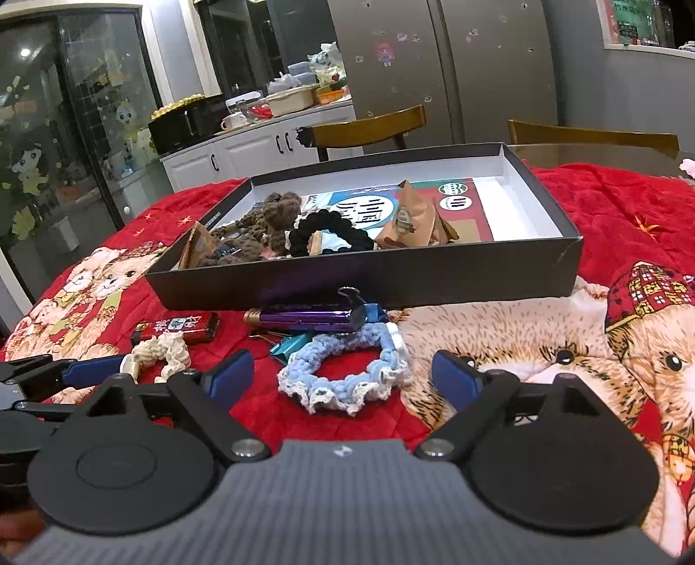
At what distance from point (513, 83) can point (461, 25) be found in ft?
1.084

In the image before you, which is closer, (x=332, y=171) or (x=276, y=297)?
(x=276, y=297)

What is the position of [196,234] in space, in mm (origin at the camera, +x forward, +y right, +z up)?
(257, -126, 36)

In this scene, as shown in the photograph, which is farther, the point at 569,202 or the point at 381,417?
the point at 569,202

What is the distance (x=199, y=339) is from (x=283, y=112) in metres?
1.826

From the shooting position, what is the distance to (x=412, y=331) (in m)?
0.183

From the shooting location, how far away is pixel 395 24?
1.016 metres

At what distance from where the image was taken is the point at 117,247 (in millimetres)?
481

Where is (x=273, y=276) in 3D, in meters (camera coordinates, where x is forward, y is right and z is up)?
(0.207, -0.046, 0.000)

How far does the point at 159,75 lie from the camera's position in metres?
1.837

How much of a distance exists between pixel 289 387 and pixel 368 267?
8.1cm

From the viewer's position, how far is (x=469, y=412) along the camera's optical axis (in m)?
0.069

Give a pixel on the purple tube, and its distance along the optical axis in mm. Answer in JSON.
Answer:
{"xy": [303, 317], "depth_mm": 190}

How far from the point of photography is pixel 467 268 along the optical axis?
172 millimetres

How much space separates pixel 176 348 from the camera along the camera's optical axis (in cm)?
19.4

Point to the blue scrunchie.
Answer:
(348, 373)

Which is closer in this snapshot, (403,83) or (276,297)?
(276,297)

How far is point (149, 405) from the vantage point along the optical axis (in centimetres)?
7.6

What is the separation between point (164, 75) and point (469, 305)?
8.877 feet
